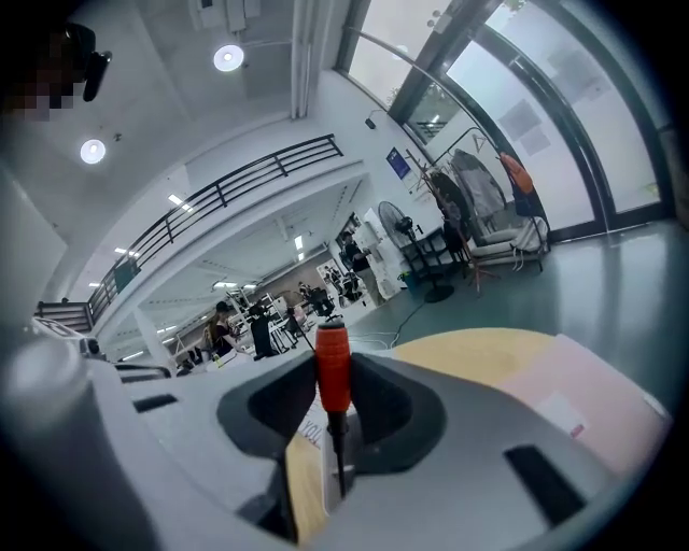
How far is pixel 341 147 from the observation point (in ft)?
9.928

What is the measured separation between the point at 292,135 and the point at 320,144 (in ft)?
2.328

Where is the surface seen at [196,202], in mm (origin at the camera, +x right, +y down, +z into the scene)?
(-2624, -1335, 2329)

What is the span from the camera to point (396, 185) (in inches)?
96.05

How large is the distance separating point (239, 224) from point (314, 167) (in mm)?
1650

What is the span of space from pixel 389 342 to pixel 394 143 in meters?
2.754

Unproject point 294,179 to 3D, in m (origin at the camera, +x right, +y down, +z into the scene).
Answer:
(-0.723, -1.629, 2.509)

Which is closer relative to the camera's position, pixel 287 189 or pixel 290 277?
pixel 287 189

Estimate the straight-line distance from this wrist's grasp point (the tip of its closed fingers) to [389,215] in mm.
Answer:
2170

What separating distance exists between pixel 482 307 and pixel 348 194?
362.1 centimetres

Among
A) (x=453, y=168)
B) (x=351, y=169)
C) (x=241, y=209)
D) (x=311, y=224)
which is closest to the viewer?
(x=453, y=168)

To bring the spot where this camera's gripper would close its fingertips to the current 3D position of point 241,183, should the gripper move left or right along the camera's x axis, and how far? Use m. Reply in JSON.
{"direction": "left", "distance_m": 1.768}

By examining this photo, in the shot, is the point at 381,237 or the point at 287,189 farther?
the point at 381,237

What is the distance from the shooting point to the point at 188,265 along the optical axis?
7.024ft

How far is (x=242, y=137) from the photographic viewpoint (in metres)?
2.661

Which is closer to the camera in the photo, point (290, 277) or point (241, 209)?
point (241, 209)

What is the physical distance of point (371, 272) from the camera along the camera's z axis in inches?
123.48

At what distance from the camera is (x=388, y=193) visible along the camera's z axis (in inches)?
107.06

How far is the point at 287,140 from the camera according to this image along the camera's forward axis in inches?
112.59

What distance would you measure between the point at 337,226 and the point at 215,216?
3346mm

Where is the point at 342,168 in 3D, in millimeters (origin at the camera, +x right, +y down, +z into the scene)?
(119, -2011, 2768)

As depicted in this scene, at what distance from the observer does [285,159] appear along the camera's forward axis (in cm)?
276.9

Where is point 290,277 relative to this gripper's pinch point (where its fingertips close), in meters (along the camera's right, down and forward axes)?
(-1.367, 0.040, 4.578)

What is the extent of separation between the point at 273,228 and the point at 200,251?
1696mm

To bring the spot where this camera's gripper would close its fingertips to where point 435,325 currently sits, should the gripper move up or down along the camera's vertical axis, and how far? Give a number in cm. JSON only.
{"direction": "down", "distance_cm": 46.3}

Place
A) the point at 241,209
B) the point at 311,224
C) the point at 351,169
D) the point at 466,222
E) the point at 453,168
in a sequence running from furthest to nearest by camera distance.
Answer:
the point at 311,224 → the point at 351,169 → the point at 241,209 → the point at 466,222 → the point at 453,168

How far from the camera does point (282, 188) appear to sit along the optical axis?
2447 mm
